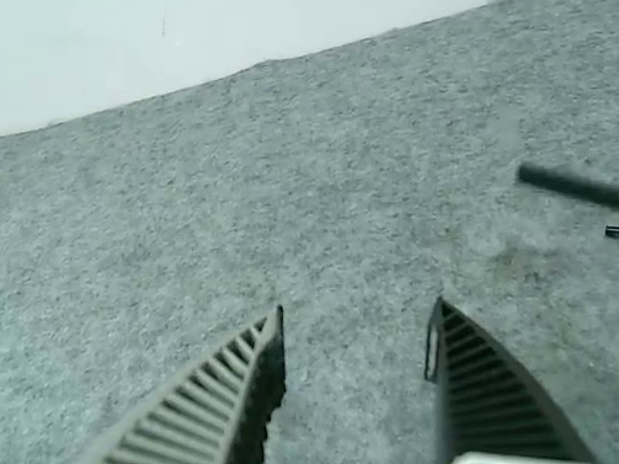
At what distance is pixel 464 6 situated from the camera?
0.422m

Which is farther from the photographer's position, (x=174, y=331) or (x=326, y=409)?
(x=174, y=331)

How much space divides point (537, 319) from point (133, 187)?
277mm

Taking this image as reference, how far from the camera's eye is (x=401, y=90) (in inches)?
14.70

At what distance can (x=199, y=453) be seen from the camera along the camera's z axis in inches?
3.26

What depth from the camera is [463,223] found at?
275 millimetres

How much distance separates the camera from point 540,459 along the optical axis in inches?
3.21

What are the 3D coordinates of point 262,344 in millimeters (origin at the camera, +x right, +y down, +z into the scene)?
(-9, 22, 109)

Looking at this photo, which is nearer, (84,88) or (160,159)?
(160,159)

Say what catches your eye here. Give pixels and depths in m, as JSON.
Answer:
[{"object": "pale wall", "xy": [196, 3], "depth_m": 0.423}]

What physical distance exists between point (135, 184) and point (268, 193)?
10.8 centimetres

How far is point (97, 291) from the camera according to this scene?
1.063 feet

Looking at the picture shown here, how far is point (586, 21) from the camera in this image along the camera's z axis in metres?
0.364

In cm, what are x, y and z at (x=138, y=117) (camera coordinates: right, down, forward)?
(-13.9, -9.3, 45.9)

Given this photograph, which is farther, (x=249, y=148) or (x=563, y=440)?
(x=249, y=148)

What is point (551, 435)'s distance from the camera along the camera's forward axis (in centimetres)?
8.5

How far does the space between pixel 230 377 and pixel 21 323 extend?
27.1 centimetres

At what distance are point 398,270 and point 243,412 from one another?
0.603 ft
